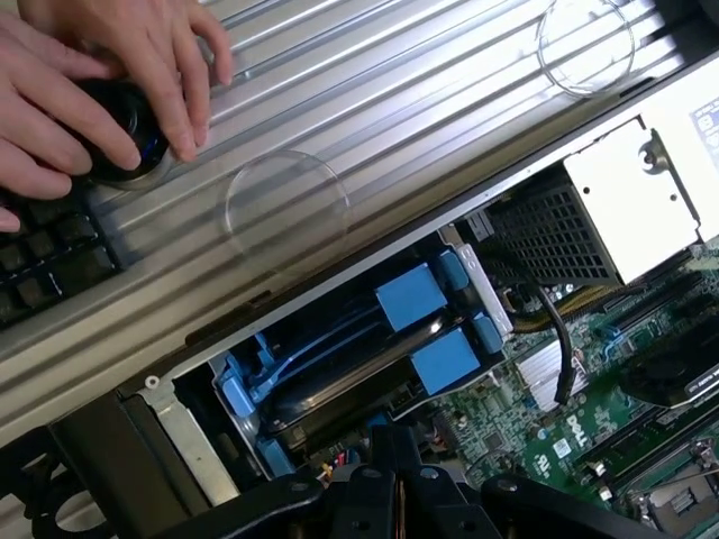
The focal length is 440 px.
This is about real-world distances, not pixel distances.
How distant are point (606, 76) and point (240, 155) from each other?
0.32m

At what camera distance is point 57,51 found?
25.7cm

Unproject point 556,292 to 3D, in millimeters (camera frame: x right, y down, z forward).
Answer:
(153, 14, 340)

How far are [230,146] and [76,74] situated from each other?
106mm

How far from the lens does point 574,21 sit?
0.38 m

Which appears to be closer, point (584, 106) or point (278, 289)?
point (278, 289)

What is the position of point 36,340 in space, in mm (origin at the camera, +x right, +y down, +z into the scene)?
(-235, 48, 319)

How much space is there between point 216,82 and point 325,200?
12.2 centimetres

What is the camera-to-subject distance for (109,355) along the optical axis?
0.33 meters

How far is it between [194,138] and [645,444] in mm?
407

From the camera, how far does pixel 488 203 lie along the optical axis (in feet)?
0.69

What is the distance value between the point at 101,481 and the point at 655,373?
349 mm

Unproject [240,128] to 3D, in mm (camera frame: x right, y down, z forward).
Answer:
(-92, -114, 343)

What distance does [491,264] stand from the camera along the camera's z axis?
0.31 m

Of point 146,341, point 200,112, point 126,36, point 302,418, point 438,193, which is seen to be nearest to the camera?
point 302,418

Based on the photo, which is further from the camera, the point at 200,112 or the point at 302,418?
the point at 200,112

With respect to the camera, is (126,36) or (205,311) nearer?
(126,36)

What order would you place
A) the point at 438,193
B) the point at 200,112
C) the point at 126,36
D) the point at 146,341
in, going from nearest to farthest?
1. the point at 126,36
2. the point at 200,112
3. the point at 146,341
4. the point at 438,193

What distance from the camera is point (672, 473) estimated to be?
36.6cm

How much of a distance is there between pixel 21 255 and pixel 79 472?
0.19 m

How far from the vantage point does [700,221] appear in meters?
0.20

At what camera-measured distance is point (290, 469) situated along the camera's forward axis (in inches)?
7.05

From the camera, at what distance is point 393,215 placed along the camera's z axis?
0.36 meters
